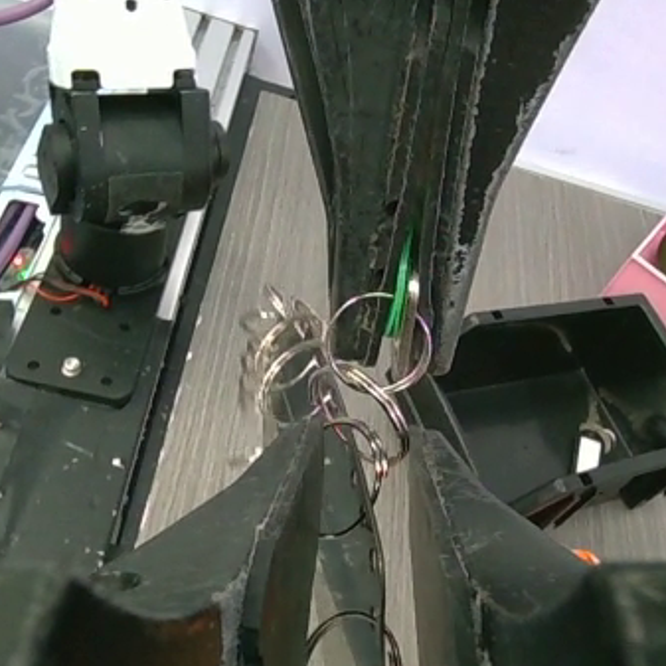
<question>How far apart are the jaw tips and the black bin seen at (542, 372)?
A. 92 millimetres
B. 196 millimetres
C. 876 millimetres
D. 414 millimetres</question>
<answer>D.</answer>
